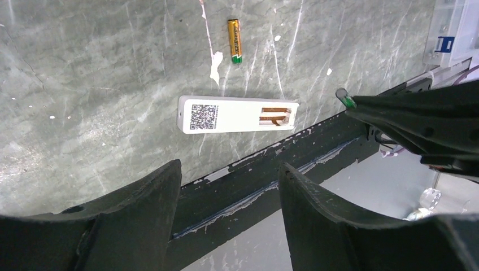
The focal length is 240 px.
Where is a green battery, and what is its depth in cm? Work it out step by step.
Position in the image: (233, 22)
Endpoints: (233, 19), (236, 63)
Apparent size = √((236 - 233)² + (63 - 19)²) = 44 px
Real size ≈ 4.2 cm
Depth = focal length · real size / apparent size = 240 · 4.2 / 44 = 22.9 cm
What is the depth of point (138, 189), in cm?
9.6
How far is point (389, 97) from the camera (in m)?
0.21
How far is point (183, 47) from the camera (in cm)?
23.0
